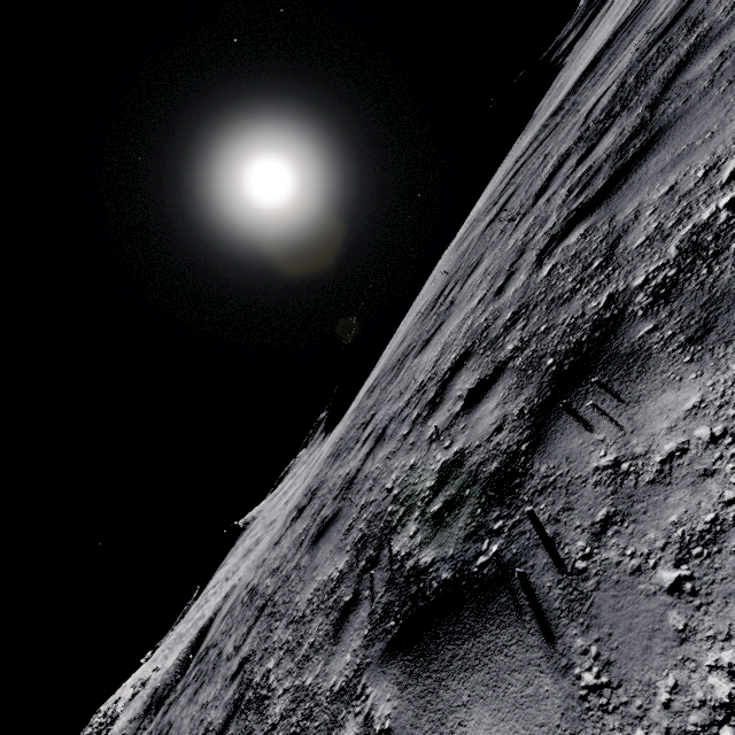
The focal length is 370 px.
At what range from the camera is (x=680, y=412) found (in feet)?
5.09

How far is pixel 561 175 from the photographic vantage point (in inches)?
221

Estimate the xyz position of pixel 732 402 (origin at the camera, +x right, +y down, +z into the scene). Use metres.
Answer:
(1.38, 0.13, 1.39)

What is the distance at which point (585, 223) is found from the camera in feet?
12.0

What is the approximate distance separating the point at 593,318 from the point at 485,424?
3.61ft

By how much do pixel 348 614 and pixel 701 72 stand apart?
584cm

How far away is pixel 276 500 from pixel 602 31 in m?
74.8

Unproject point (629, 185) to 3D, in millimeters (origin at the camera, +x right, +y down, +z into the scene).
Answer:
(2336, -1620, 3271)

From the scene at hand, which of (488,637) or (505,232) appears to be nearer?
(488,637)

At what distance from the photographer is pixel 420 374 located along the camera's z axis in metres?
6.16

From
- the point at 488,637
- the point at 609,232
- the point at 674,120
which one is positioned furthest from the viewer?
the point at 674,120

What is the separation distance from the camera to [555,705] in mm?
1303

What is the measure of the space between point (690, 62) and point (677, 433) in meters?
4.57

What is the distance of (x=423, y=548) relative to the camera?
2.73 meters

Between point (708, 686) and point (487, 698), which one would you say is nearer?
point (708, 686)

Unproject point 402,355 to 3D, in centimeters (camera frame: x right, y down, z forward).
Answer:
(94, -32, 989)

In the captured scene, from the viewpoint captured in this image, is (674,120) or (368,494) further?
(368,494)

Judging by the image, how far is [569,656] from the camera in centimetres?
136

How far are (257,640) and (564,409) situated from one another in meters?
5.98

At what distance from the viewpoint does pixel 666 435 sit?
5.07 ft

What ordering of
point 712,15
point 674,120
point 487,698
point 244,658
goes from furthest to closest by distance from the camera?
point 244,658, point 712,15, point 674,120, point 487,698

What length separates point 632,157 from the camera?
11.8ft

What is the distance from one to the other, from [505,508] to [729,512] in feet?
3.66
